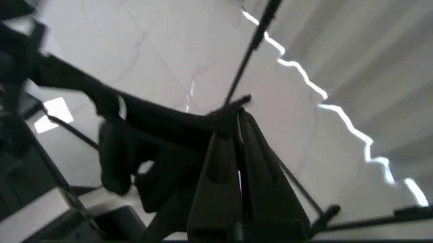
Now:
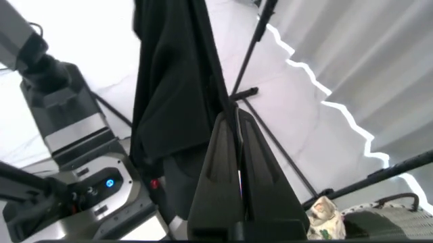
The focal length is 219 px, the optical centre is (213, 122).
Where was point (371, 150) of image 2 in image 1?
[371, 155]
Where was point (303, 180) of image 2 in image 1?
[307, 198]
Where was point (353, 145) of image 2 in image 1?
[353, 151]
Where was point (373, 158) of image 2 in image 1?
[374, 163]
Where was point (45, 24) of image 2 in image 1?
out of view
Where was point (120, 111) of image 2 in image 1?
[94, 137]
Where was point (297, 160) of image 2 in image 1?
[299, 177]
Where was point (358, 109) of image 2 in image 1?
[356, 112]
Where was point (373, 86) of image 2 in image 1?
[374, 88]
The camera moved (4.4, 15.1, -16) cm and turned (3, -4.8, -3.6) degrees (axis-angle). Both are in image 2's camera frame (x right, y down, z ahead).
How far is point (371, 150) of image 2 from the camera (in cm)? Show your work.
Match in image 1: (371, 155)
Lens distortion: small
Without the rotation = (371, 155) rotated by (-3, 4.8, 3.6) degrees = (400, 181)
Disparity in y = 181 − 150 = 31 px
Pixels from centre = 181 − 122 = 59 px
Depth = (focal length × move down − pixels from centre × move ahead) ÷ disparity = (219 × 15.1 − 59 × (-16)) ÷ 31 = (3306.9 − (-944)) ÷ 31 = 4250.9 ÷ 31 = 137.1 cm
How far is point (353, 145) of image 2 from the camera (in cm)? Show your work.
Match in image 1: (353, 151)
Lens distortion: small
Without the rotation = (353, 151) rotated by (-3, 4.8, 3.6) degrees = (379, 175)
Disparity in y = 175 − 145 = 30 px
Pixels from centre = 175 − 122 = 53 px
Depth = (focal length × move down − pixels from centre × move ahead) ÷ disparity = (219 × 15.1 − 53 × (-16)) ÷ 30 = (3306.9 − (-848)) ÷ 30 = 4154.9 ÷ 30 = 138.5 cm
